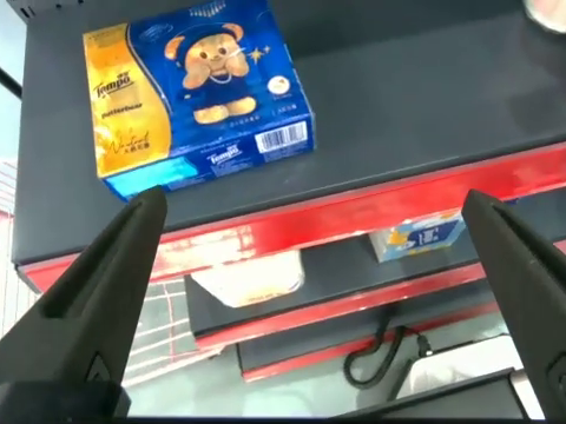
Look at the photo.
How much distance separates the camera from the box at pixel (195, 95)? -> Roughly 11.2 in.
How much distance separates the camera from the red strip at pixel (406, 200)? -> Roughly 12.3 in.
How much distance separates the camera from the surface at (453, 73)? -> Roughly 13.2 in.
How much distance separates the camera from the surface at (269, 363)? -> Roughly 41.0 in.
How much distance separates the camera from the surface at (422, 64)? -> Roughly 13.4 in.
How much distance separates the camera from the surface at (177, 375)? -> Roughly 46.7 in.
